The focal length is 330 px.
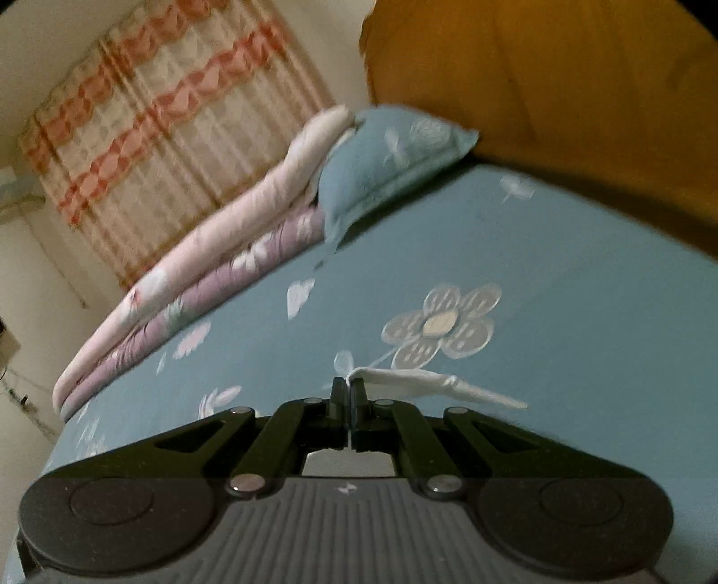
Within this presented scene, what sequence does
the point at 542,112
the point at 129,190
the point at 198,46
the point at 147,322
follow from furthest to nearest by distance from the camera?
the point at 129,190
the point at 198,46
the point at 147,322
the point at 542,112

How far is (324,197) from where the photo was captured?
2.550ft

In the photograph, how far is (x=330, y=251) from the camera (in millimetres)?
745

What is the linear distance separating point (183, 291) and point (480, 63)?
963mm

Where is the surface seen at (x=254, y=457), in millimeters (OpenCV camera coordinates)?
(-20, 31, 63)

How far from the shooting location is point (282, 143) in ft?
6.862

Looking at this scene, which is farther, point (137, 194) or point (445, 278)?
point (137, 194)

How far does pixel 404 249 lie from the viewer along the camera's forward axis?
1.854 feet

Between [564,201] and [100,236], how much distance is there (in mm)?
2928

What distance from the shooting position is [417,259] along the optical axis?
0.517m

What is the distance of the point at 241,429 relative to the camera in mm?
75

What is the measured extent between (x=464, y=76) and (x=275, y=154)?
1.863 m

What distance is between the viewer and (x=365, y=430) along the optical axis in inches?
3.42

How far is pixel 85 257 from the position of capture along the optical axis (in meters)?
2.140

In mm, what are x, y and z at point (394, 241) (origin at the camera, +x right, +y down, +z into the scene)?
(82, -127, 611)

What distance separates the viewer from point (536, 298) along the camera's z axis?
315 millimetres

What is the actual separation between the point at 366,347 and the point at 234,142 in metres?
2.179

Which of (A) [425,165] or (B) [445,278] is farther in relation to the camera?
(A) [425,165]

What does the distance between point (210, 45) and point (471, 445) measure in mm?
2616

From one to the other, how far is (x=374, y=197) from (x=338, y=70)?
1.852 metres

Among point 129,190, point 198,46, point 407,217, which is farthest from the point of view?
point 129,190

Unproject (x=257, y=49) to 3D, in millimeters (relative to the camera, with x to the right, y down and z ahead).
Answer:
(-634, -1773, 1701)

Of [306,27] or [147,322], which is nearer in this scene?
[147,322]
